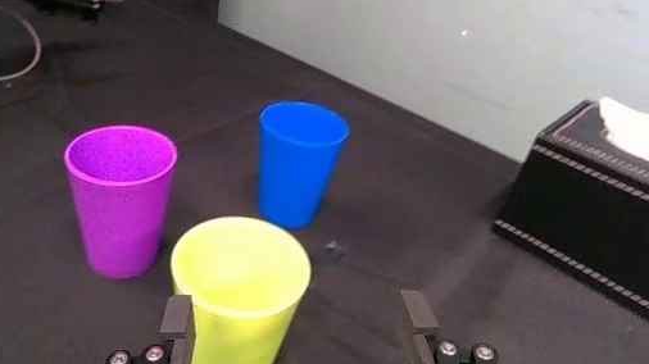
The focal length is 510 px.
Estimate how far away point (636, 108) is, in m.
0.657
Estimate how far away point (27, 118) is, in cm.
47.0
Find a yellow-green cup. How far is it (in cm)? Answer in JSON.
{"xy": [243, 269], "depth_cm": 26.6}
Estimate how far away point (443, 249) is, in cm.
39.3
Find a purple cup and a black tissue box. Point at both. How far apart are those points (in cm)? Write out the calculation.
Purple cup: pixel (121, 165), depth ≈ 33.2 cm
Black tissue box: pixel (585, 205), depth ≈ 36.3 cm
Difference in the image plane ≈ 32.8 cm
Depth difference = 36.3 - 33.2 = 3.1 cm
Total distance = sqrt(difference in the image plane^2 + depth difference^2) = sqrt(32.8^2 + 3.1^2) = 32.9 cm
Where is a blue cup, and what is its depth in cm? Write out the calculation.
Pixel: (291, 180)
Opposite edges: (260, 149), (329, 178)
Size in the image = sqrt((329 - 260)^2 + (178 - 149)^2) = 75 px
Real size ≈ 5.3 cm
Depth = focal length * real size / size in the image = 510 * 5.3 / 75 = 36.0 cm
